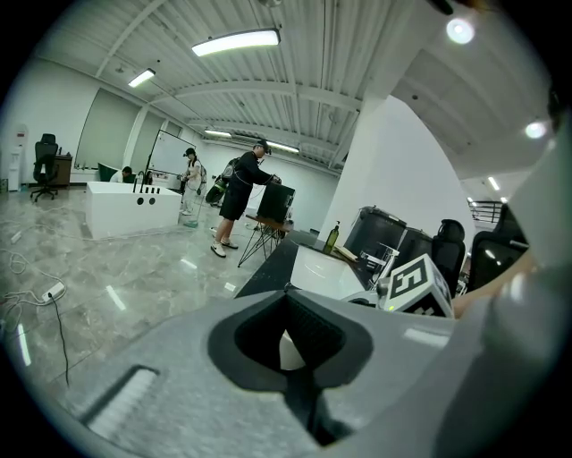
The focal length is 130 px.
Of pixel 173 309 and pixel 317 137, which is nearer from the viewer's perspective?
pixel 173 309

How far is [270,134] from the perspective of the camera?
3.416 metres

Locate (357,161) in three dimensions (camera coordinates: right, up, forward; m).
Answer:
(0.765, 0.694, 1.270)

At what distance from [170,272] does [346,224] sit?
1.945 m

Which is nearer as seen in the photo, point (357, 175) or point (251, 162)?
point (357, 175)

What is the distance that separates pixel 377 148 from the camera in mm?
1146

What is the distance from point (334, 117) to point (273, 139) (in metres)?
2.287

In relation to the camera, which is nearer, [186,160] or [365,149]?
[365,149]

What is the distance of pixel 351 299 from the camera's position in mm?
210

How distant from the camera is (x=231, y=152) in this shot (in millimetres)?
4298

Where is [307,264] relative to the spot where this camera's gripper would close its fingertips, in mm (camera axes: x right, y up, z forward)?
(80, -99, 410)

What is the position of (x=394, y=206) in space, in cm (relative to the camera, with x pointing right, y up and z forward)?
(161.7, 29.5, 167.7)

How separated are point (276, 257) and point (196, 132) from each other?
628.9cm

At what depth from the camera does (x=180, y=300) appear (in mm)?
940

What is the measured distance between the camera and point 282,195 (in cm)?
175.5

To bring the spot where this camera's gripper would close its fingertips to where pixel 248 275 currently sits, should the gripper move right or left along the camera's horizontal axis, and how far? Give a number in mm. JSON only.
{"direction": "left", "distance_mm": 517}

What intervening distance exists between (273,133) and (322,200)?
2.547 meters

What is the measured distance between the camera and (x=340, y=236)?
132.3 cm

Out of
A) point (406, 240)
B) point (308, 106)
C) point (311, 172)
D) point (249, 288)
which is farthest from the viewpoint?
point (311, 172)

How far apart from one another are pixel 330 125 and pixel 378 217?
7.853ft

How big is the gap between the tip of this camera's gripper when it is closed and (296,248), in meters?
0.531

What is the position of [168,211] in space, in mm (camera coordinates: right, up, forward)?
(-2006, 248, 1876)

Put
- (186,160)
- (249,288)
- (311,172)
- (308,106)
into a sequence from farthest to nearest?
1. (311,172)
2. (186,160)
3. (308,106)
4. (249,288)

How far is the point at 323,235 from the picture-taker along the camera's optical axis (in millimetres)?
1470

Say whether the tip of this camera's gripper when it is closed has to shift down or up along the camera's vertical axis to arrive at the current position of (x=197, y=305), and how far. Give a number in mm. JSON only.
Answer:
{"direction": "down", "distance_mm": 661}

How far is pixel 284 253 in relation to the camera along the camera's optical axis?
20.41 inches

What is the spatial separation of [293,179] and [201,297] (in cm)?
414.0
